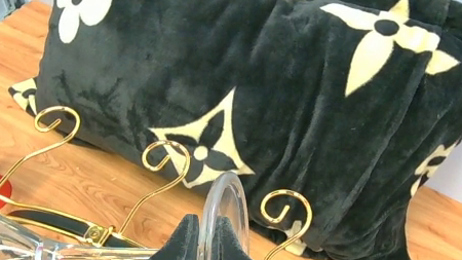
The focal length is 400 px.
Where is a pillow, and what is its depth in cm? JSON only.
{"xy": [332, 89], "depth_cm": 44.7}
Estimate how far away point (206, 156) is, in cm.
51.8
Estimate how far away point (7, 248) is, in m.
0.168
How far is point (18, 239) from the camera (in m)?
0.170
